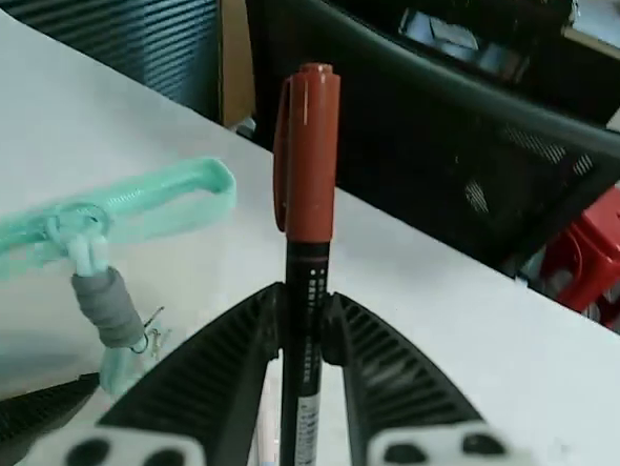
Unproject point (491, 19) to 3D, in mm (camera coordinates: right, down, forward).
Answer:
(484, -570, 1251)

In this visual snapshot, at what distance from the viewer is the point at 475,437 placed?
78 millimetres

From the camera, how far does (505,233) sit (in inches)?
24.10

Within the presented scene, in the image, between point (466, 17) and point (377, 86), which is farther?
point (466, 17)

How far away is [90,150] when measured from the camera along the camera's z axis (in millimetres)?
504

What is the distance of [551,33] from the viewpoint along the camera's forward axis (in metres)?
1.253

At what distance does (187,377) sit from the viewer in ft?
0.309

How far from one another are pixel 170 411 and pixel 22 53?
64.6 centimetres

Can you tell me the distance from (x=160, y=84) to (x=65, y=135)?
0.913 metres

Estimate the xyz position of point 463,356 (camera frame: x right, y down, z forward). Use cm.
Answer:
(14.6, 11.7, 45.0)

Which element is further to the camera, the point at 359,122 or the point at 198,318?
the point at 359,122

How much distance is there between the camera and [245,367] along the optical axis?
9.9 centimetres

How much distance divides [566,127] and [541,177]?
85 millimetres

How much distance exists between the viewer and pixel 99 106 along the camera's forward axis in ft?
1.818

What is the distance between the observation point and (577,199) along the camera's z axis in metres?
0.533

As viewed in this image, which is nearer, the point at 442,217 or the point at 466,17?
the point at 442,217

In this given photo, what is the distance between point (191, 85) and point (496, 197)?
46.39 inches
